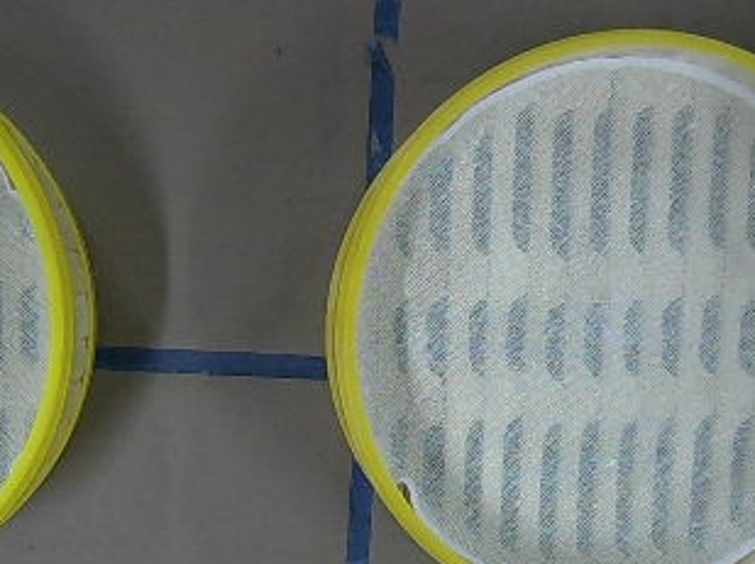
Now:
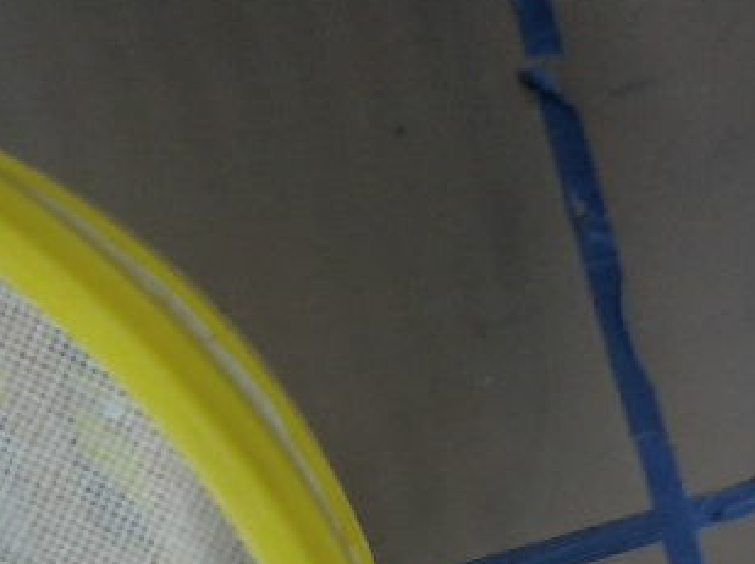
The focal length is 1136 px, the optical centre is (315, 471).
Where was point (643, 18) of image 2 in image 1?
[449, 38]
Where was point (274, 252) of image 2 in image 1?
[170, 101]
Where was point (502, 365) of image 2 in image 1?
[292, 227]
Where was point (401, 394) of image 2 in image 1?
[222, 224]
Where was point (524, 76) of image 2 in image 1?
[364, 47]
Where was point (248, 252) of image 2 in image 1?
[152, 95]
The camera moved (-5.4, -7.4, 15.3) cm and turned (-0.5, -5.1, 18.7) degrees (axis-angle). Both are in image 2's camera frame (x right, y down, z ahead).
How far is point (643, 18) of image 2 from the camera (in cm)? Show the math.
Same point in image 1: (449, 38)
Lens distortion: small
Without the rotation = (449, 38) rotated by (0.5, 5.1, -18.7) degrees = (401, -14)
Shift in x = 401 - 643 = -242 px
Pixels from centre = 401 - 315 = 86 px
Depth = (focal length · move right - pixels from centre · move ahead) / shift = (1136 · (-5.4) - 86 · 15.3) / (-242) = (-6134.4 - 1315.8) / (-242) = -7450.2 / (-242) = 30.8 cm
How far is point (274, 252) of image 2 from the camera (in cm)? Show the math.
Same point in image 1: (170, 101)
Lens distortion: small
Without the rotation = (170, 101) rotated by (0.5, 5.1, -18.7) degrees = (159, 144)
Shift in x = 159 - 274 = -115 px
Pixels from centre = 159 - 315 = -156 px
Depth = (focal length · move right - pixels from centre · move ahead) / shift = (1136 · (-5.4) - (-156) · 15.3) / (-115) = (-6134.4 - (-2386.8)) / (-115) = -3747.6 / (-115) = 32.6 cm
